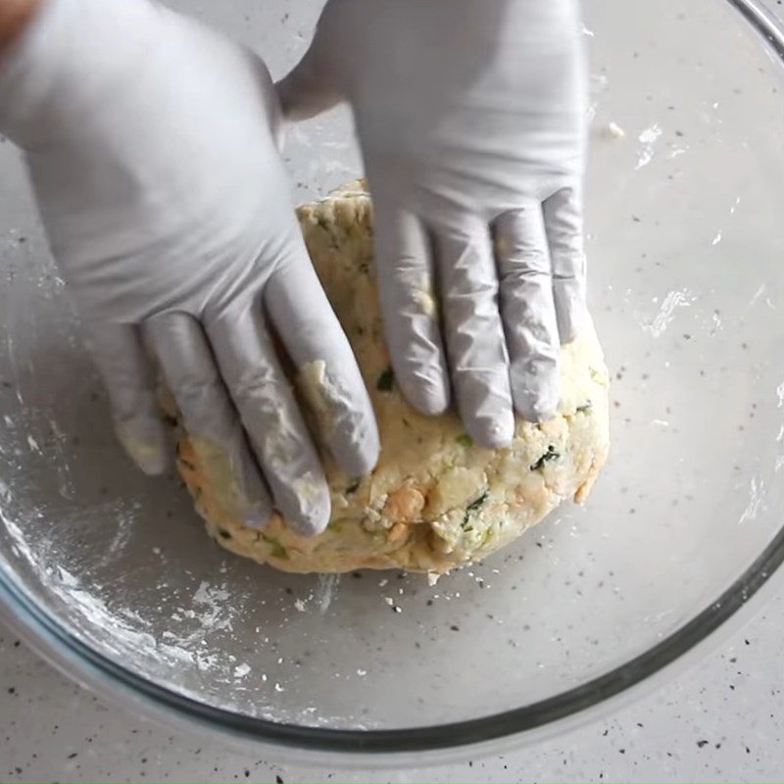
From where the picture was taken, the dough ball is about 62.1 cm away.
